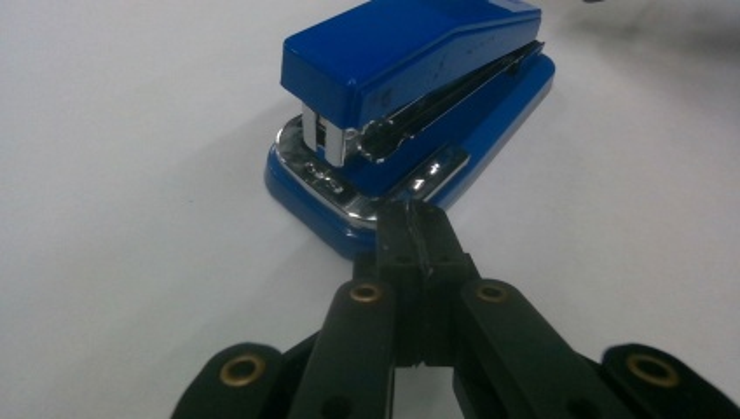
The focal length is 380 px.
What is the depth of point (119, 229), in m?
0.12
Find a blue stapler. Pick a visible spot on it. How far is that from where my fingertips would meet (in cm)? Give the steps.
Where the fingertips would meet: at (402, 235), depth ≈ 11.4 cm
Blue stapler: at (417, 75), depth ≈ 9.5 cm
Forward = object depth - fingertip depth = 9.5 - 11.4 = -1.9 cm
Right of the fingertips ≈ 0.2 cm
Down from the fingertips ≈ -4.1 cm
Total distance = √(forward² + right² + down²) = √((-1.9)² + 0.2² + (-4.1)²) = 4.5 cm
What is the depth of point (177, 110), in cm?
14.6
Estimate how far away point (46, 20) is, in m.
0.17
